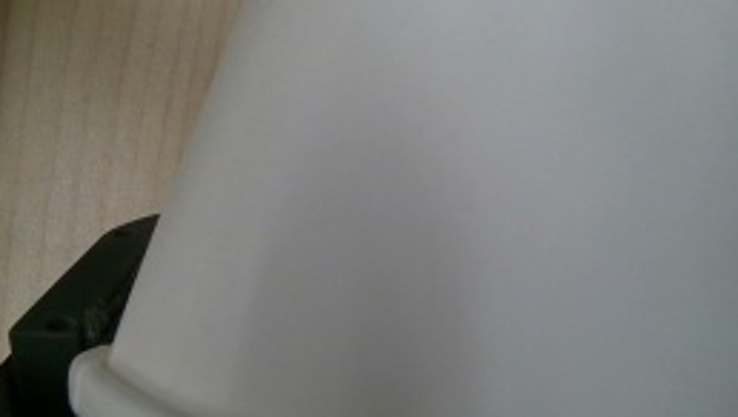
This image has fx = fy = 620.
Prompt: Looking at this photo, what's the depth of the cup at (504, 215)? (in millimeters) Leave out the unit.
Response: 48

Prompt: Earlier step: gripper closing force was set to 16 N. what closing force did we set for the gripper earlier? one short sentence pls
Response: The gripper closing force was set to 16 N.

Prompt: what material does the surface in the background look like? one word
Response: Wood

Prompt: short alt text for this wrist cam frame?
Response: Close-up of a smooth pale object

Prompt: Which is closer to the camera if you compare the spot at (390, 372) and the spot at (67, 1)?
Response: spot at (390, 372)

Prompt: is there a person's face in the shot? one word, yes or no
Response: No

